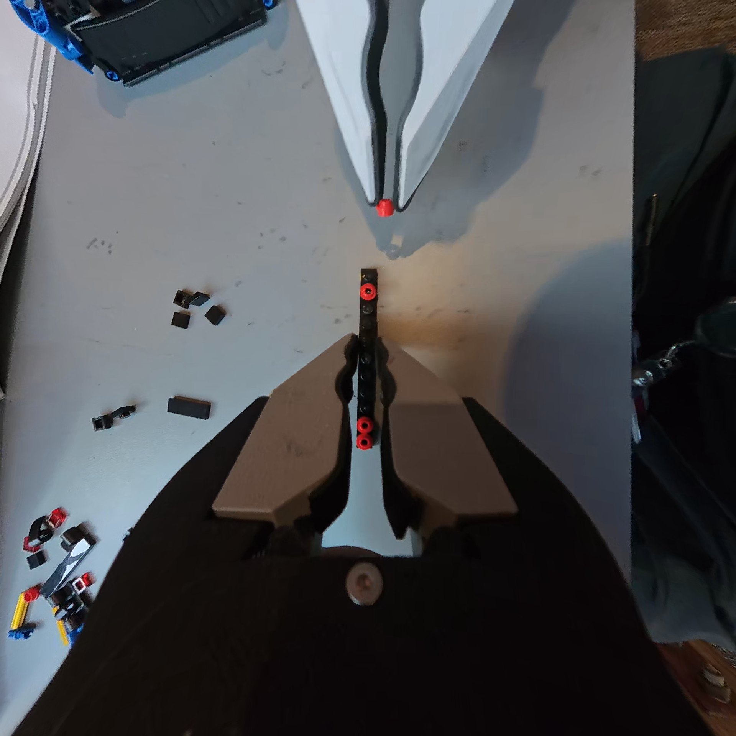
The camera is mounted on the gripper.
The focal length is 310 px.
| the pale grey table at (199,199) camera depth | 17.0 centimetres |
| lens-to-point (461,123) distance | 14.6 centimetres |
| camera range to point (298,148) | 16.0 centimetres |
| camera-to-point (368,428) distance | 14.6 centimetres |
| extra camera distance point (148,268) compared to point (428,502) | 11.0 centimetres |
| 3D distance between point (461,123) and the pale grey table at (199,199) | 14.1 centimetres |
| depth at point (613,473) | 13.8 centimetres |
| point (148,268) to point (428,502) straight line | 19.6 centimetres |
